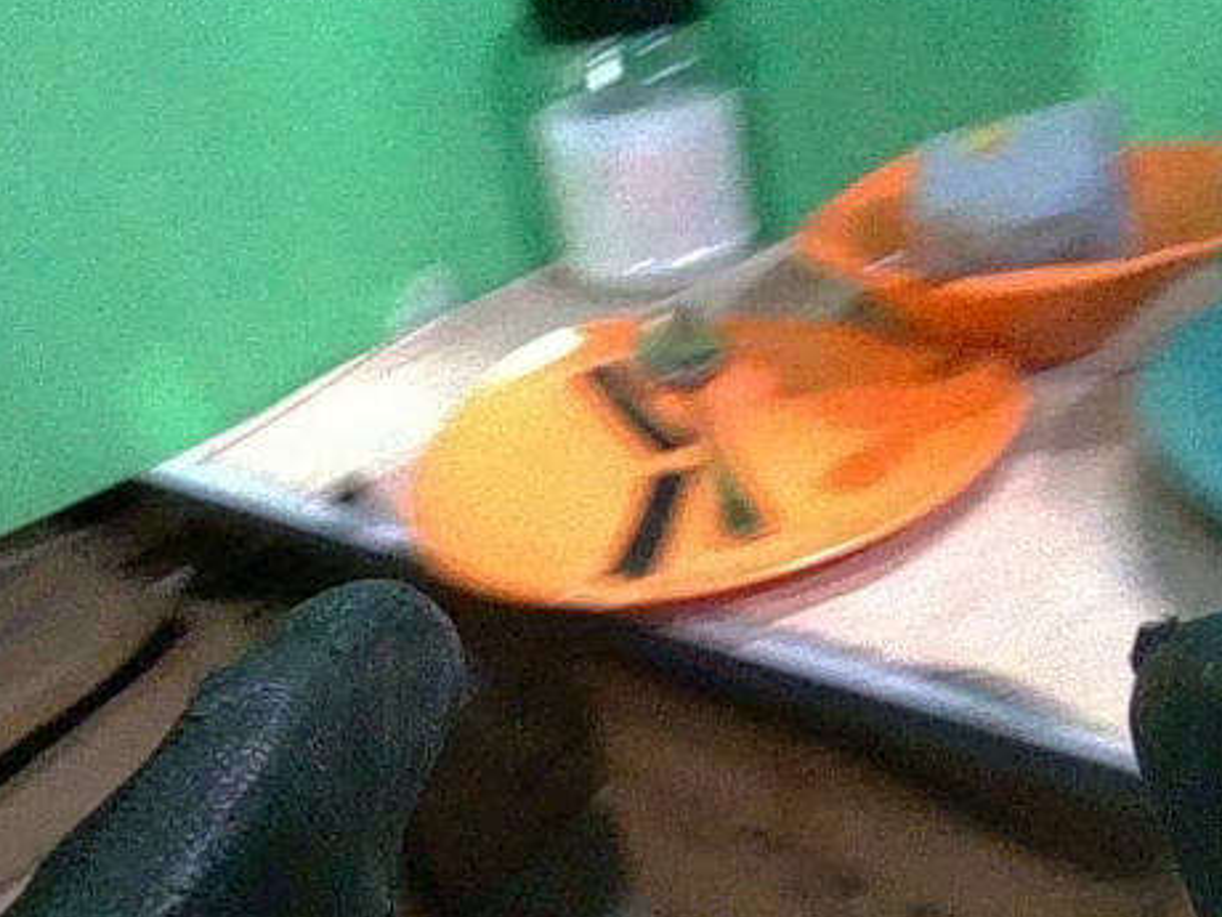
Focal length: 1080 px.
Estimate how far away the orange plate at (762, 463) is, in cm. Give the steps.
Real size ≈ 19.9 cm
Opposite edges: (418, 463), (992, 463)
Apparent size = 992 - 418 = 574 px
Depth = focal length · real size / apparent size = 1080 · 19.9 / 574 = 37.4 cm
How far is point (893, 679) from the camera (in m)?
0.280
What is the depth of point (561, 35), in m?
0.492
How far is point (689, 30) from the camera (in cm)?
50.4
